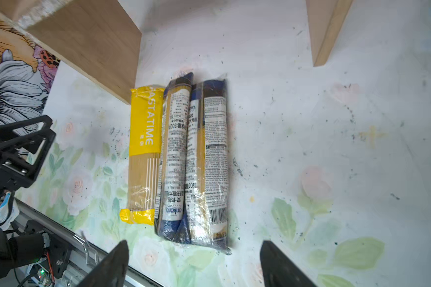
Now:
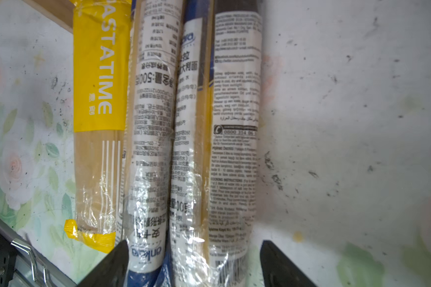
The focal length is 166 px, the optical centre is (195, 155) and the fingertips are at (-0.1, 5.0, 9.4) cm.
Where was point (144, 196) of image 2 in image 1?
[173, 180]
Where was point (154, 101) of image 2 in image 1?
[177, 136]
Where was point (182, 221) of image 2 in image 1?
[192, 193]
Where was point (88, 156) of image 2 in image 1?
[138, 167]
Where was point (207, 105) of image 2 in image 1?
[202, 136]
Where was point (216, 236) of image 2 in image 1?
[209, 197]
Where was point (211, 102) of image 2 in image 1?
[204, 134]
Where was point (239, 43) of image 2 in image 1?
[215, 109]
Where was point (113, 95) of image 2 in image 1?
[153, 135]
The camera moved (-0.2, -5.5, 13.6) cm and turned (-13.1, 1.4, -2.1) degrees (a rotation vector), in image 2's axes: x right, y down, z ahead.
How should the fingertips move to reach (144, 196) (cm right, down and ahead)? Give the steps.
In image 1: (173, 180)
Lens distortion: small
Without the rotation = (173, 180) rotated by (13.1, -1.4, 2.1) degrees = (169, 141)
Parallax in y = 141 - 196 = -55 px
Pixels from centre = 141 - 155 = -14 px
Depth = (focal length * move down - pixels from centre * move ahead) / parallax = (166 * (-5.5) - (-14) * 13.6) / (-55) = (-913 - (-190.4)) / (-55) = -722.6 / (-55) = 13.1 cm
Right of the camera ≈ -4.0 cm
Down from the camera ≈ 3.0 cm
Offset = (right, down, depth) - fingertips = (-4.0, 3.0, 13.1) - (-0.1, 5.0, 9.4) = (-3.9, -2.0, 3.7) cm
Would the fingertips close on that exact spot? no
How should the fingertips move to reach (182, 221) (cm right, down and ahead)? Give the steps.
In image 1: (192, 193)
Lens distortion: small
Without the rotation = (192, 193) rotated by (13.1, -1.4, 2.1) degrees = (187, 154)
Parallax in y = 154 - 221 = -67 px
Pixels from centre = 154 - 155 = -1 px
Depth = (focal length * move down - pixels from centre * move ahead) / parallax = (166 * (-5.5) - (-1) * 13.6) / (-67) = (-913 - (-13.6)) / (-67) = -899.4 / (-67) = 13.4 cm
Right of the camera ≈ -1.0 cm
Down from the camera ≈ 5.0 cm
Offset = (right, down, depth) - fingertips = (-1.0, 5.0, 13.4) - (-0.1, 5.0, 9.4) = (-0.9, 0.0, 4.0) cm
Would the fingertips close on that exact spot? no
